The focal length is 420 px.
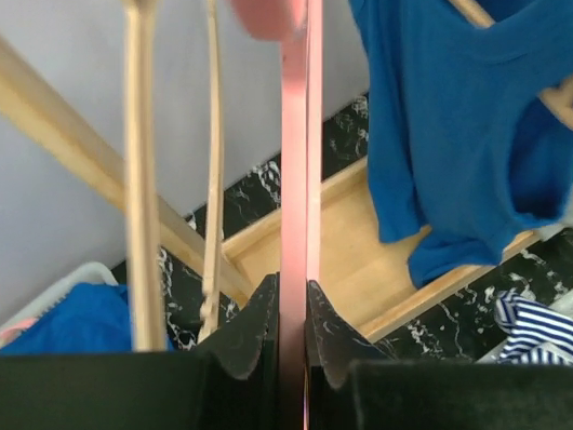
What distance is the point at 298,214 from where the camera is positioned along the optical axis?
10.9 cm

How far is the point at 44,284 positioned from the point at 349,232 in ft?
1.630

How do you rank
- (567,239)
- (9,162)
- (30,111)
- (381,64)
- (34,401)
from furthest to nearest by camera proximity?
(567,239)
(9,162)
(381,64)
(30,111)
(34,401)

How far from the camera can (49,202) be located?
1.921 feet

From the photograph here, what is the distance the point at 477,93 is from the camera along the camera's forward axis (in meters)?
0.339

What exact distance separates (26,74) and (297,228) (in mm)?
207

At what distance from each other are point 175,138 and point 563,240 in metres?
0.573

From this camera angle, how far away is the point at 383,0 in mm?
371

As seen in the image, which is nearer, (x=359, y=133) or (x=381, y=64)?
(x=381, y=64)

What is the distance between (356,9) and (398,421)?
0.421m

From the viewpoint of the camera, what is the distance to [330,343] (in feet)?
0.283

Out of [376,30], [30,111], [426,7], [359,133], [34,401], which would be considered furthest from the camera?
[359,133]

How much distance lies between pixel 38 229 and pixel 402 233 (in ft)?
1.714

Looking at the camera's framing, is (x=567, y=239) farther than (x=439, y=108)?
Yes

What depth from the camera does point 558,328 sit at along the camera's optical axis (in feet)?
1.365

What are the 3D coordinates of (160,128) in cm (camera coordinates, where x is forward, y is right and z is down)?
(60.2, -17.6, -12.2)

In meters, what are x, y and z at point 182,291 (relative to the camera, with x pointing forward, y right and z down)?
(0.691, -0.170, 0.125)

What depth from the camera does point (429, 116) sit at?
1.414 ft

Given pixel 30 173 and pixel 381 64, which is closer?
pixel 381 64

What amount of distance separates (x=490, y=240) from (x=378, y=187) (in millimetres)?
166

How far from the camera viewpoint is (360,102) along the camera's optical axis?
0.783 meters

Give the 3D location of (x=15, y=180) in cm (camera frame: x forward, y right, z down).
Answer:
(53.7, -33.9, -4.2)

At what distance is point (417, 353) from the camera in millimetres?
551
